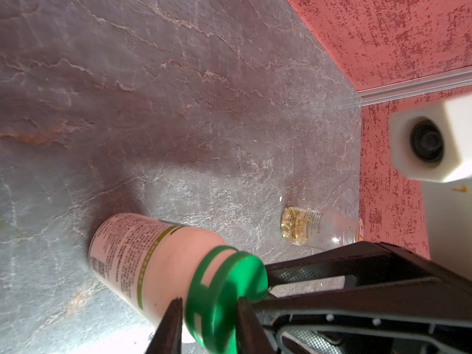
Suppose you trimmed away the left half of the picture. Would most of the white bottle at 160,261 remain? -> no
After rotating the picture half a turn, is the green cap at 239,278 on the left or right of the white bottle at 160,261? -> left
